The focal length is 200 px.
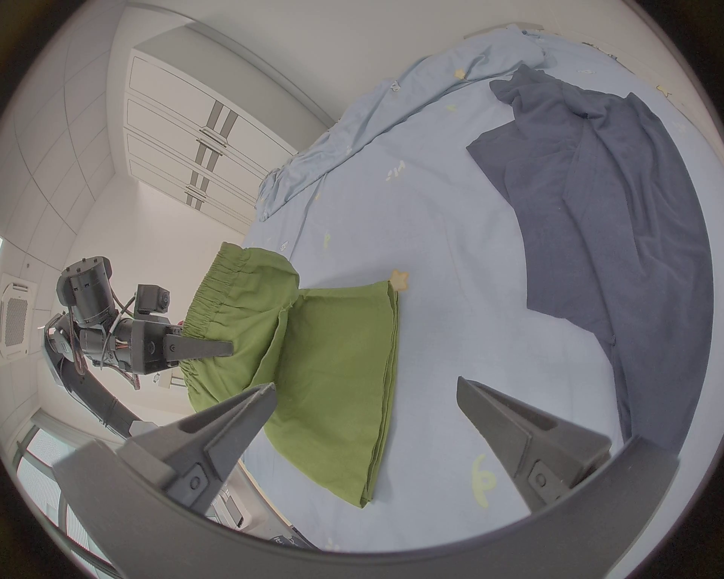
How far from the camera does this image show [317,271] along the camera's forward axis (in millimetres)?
394

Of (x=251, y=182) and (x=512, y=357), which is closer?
(x=512, y=357)

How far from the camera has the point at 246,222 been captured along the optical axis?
1.954 m

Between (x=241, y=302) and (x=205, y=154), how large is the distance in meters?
1.759

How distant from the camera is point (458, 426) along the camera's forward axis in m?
0.145

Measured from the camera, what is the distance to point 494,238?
0.187m

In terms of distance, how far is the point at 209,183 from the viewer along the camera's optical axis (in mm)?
1377

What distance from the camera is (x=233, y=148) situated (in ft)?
3.431

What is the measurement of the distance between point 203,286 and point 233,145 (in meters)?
1.521

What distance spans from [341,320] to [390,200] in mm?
223

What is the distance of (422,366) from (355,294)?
0.132 meters

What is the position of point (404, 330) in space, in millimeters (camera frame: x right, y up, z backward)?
(51, -47, -221)

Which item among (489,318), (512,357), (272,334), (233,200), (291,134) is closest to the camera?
(512,357)

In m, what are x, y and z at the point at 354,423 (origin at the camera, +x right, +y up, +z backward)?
(-0.007, -0.158, -0.204)

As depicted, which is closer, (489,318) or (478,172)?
(489,318)

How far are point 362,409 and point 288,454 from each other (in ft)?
0.479

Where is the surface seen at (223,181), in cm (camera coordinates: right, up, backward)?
(-121.3, 95.9, -135.8)

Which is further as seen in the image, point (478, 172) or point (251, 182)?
point (251, 182)

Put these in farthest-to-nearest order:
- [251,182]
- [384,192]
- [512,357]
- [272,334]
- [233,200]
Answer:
[233,200] > [251,182] > [384,192] > [272,334] > [512,357]

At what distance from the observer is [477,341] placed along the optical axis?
16.5 cm

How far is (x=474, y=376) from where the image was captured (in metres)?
0.155

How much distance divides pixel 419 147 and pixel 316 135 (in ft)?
4.390

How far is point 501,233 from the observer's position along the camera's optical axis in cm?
18.2
